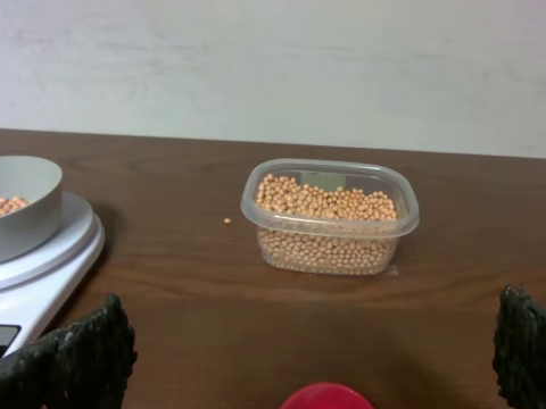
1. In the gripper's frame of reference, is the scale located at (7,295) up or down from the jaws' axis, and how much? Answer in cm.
Shift 11.0 cm down.
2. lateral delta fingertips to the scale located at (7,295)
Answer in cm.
Around 22.9 cm to the left.
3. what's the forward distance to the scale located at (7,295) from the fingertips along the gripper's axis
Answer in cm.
15.1 cm from the fingertips.
